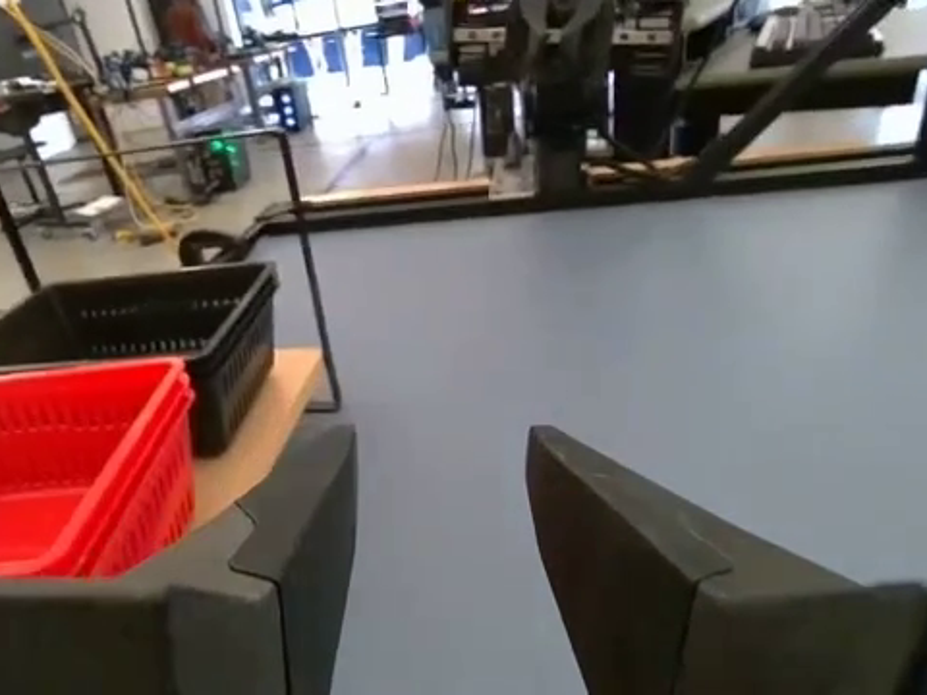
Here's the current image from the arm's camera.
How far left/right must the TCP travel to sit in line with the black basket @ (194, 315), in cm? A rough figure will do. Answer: left 12cm
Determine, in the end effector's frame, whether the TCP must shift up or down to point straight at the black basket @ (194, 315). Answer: down
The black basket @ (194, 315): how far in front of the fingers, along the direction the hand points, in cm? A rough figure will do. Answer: approximately 25cm
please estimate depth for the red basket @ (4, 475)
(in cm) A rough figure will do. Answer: approximately 28cm
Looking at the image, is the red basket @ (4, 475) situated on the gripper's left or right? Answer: left
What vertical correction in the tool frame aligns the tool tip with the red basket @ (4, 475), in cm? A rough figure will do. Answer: down 9cm
